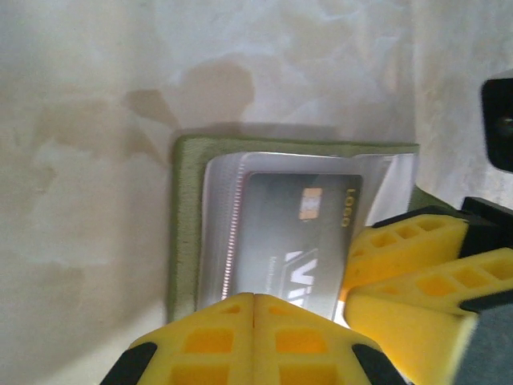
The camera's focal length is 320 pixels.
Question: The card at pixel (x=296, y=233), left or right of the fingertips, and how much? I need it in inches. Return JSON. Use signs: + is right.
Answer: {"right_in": 0.6}

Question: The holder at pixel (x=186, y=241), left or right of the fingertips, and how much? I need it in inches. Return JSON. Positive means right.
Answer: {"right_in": -0.8}

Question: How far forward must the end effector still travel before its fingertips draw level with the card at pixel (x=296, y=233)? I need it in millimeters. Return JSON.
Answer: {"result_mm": 21}

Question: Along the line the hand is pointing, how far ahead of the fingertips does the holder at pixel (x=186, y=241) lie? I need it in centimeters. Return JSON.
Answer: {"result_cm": 1.1}

